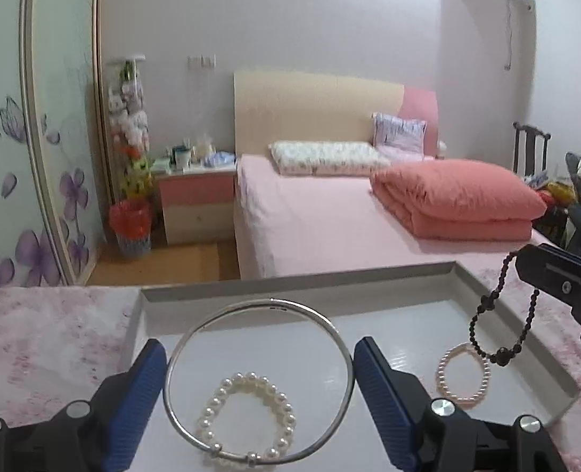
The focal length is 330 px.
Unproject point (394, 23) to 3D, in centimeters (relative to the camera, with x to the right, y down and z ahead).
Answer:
(78.1, -154.2, 191.6)

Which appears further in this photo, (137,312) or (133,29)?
(133,29)

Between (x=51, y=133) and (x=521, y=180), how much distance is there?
84.71 inches

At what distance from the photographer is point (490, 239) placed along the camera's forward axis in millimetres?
1187

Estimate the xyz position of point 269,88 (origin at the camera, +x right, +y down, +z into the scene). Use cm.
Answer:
(-11.9, -93.6, 192.7)

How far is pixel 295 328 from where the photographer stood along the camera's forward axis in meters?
0.273

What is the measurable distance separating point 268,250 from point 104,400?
981mm

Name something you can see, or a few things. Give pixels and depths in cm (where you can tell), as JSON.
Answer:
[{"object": "white pearl bracelet", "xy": [246, 418]}, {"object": "pink pearl bracelet", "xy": [463, 372]}, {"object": "shallow grey tray", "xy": [387, 339], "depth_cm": 26.5}, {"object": "thin silver metal bangle", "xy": [177, 368]}, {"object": "dark bead bracelet", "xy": [504, 325]}]

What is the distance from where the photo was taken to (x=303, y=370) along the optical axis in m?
0.232

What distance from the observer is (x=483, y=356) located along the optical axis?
0.240 meters

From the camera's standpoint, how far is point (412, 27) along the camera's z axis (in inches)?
76.70

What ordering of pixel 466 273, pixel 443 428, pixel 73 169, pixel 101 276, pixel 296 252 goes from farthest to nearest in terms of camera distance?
pixel 101 276, pixel 73 169, pixel 296 252, pixel 466 273, pixel 443 428

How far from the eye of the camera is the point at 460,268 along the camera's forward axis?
1.057ft

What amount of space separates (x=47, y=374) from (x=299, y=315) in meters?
0.228

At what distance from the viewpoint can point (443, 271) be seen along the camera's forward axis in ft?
1.084

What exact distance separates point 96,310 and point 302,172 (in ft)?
5.044

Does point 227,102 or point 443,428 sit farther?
point 227,102

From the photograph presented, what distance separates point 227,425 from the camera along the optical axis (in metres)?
0.181
